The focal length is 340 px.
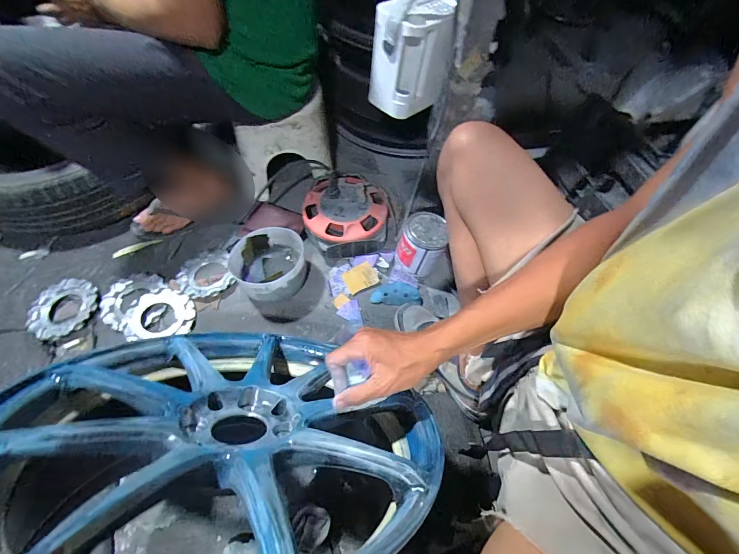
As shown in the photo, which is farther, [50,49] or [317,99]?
[317,99]

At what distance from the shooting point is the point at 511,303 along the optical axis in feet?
1.226

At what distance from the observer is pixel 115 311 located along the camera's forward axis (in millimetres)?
728

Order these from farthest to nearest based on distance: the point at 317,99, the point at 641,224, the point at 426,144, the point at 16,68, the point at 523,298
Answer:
the point at 426,144 → the point at 317,99 → the point at 16,68 → the point at 523,298 → the point at 641,224

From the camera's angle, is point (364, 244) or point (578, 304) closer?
point (578, 304)

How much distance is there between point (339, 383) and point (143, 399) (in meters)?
0.210

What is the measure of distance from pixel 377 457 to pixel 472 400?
1.125 feet

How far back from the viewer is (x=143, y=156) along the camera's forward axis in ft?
2.262

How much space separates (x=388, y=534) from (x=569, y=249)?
1.036 ft

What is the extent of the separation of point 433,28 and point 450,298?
20.67 inches

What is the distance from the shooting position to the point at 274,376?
1.824ft

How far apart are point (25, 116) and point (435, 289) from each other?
2.631 feet

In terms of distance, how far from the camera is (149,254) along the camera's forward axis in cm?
81.4

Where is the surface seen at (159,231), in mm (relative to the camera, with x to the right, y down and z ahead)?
(-507, -110, 821)

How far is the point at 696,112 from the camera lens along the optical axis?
84.9cm

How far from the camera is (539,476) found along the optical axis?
370 millimetres

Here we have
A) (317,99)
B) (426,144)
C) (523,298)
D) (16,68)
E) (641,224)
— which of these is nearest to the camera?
(641,224)

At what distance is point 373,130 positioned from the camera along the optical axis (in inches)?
38.51

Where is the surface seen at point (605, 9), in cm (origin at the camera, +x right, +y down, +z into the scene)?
(81.3, -91.9, 116.9)

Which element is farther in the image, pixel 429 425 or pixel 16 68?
pixel 16 68

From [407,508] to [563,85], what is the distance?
4.056 ft

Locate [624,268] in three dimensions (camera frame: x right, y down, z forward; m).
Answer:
(0.176, -0.006, 0.235)

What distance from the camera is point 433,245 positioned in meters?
0.714
